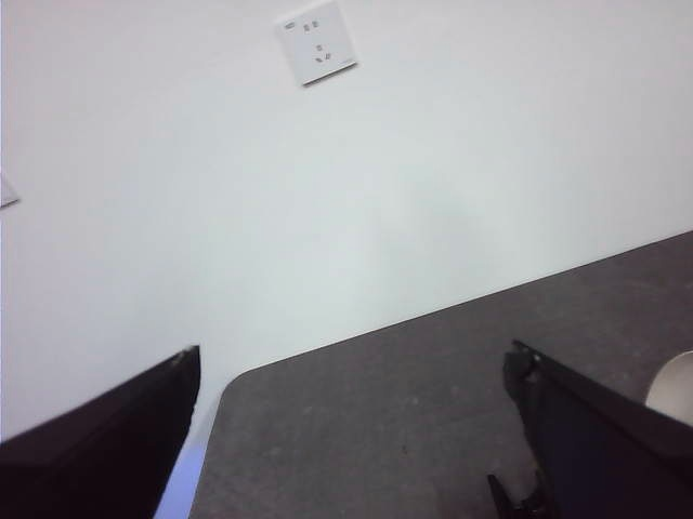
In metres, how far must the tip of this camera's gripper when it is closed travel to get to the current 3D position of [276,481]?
0.61

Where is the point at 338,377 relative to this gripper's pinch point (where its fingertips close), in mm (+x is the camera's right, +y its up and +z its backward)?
(-28, -172, -697)

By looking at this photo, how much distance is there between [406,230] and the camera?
0.84 meters

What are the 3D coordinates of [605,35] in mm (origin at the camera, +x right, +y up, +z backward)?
(354, 318, -696)

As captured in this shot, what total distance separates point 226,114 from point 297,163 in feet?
0.41

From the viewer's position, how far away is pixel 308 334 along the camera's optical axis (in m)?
0.93

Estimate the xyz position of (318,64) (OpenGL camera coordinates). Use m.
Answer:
(-0.051, 0.279, -0.702)

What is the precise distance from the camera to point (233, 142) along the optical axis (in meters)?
0.75

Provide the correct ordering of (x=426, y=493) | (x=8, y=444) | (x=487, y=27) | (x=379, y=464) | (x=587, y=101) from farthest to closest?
(x=587, y=101), (x=487, y=27), (x=379, y=464), (x=426, y=493), (x=8, y=444)

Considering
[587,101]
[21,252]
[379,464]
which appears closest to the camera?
[379,464]

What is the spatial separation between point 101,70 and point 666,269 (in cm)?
90.6

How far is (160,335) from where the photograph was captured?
904mm

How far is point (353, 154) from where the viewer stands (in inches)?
30.23

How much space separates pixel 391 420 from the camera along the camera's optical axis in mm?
699

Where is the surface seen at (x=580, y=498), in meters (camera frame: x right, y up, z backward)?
(0.046, -0.049, -0.101)

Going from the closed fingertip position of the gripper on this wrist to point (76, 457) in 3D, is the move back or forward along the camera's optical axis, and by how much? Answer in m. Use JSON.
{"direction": "back", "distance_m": 0.051}

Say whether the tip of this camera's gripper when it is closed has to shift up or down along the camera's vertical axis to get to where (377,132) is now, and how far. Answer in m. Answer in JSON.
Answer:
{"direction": "up", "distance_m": 0.223}

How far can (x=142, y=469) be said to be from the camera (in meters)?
0.10

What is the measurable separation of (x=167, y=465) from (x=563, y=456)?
88 mm

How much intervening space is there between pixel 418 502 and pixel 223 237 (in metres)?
0.50

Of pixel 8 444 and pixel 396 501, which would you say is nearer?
pixel 8 444

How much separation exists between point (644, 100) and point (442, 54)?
31.9 cm

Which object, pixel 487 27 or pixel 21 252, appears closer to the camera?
pixel 487 27

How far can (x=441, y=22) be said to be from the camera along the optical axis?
68.2cm

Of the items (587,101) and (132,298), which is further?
(132,298)

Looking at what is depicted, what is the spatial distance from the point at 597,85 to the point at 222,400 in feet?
2.62

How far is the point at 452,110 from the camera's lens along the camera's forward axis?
74.3 centimetres
